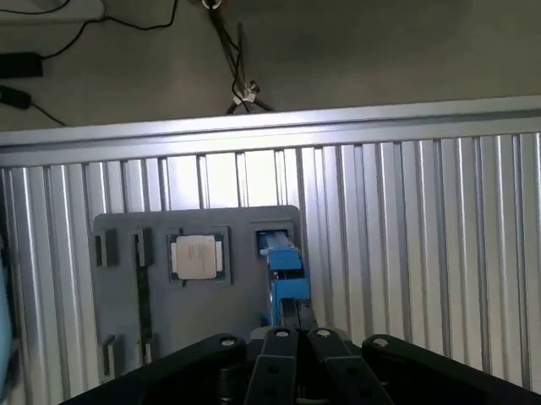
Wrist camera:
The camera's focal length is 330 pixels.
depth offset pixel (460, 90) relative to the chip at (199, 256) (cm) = 81.5
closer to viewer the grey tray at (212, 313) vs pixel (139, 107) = grey tray at (212, 313)
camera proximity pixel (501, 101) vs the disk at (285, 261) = disk at (285, 261)
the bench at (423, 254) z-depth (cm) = 33.7
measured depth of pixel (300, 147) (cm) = 33.5
